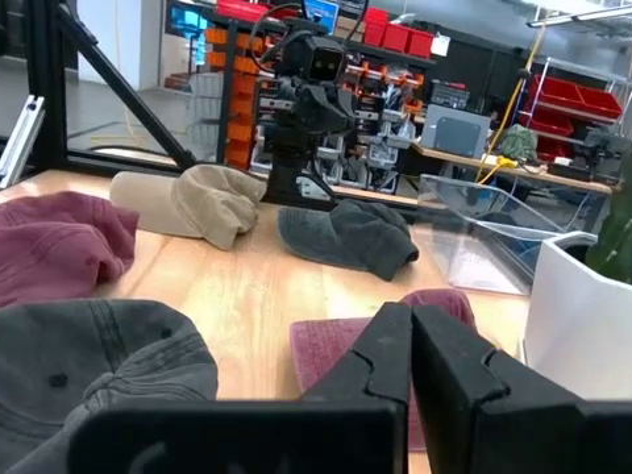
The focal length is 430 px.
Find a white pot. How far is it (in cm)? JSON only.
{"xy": [618, 336], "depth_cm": 30.8}
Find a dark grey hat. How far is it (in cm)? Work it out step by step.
Location: (354, 237)
Edge pixels: (278, 215), (417, 251)
Size in the image = sqrt((417 - 278)^2 + (251 - 215)^2) = 144 px
True size: about 19.3 cm
Distance from the camera = focal length * true size / size in the image = 430 * 19.3 / 144 = 57.6 cm
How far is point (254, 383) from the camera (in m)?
0.321
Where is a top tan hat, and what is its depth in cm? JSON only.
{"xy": [199, 204], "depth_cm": 52.9}
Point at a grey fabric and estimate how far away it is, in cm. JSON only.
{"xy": [50, 361], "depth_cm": 26.7}
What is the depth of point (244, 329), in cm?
38.1
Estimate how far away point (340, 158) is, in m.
2.355
